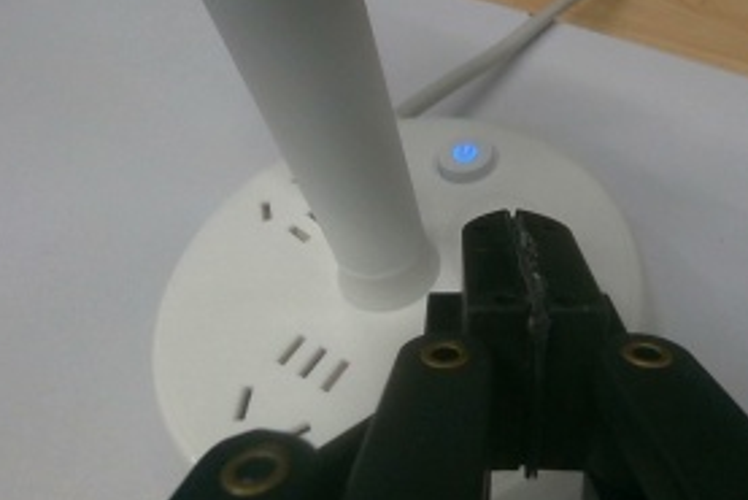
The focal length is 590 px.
Need depth of the blue-lit power button from the camera. Measure in inches. Roughly is fine. Just the number.
6
